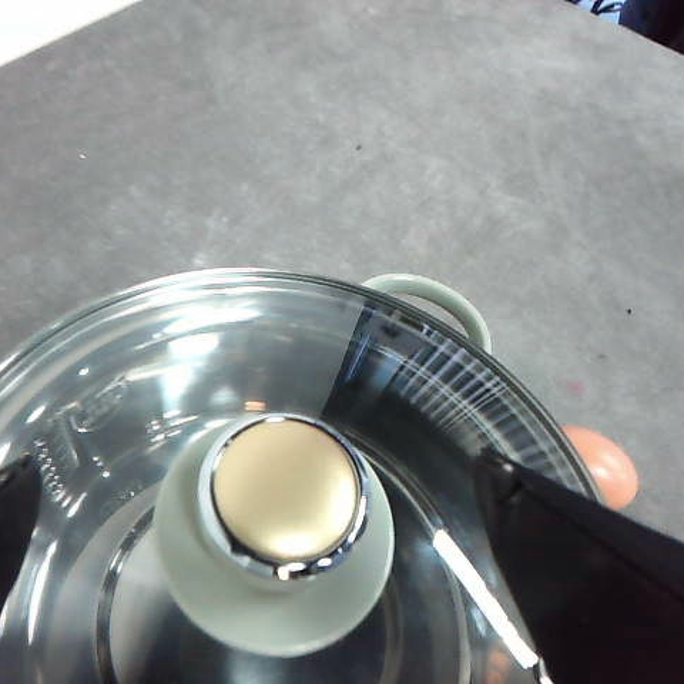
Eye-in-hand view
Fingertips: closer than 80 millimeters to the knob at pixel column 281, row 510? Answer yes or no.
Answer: Yes
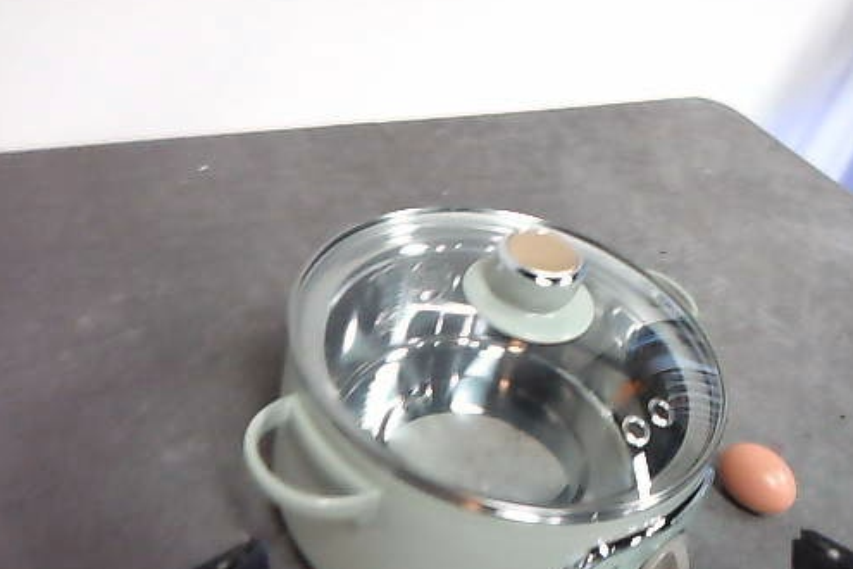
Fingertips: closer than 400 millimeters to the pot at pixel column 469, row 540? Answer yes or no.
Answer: Yes
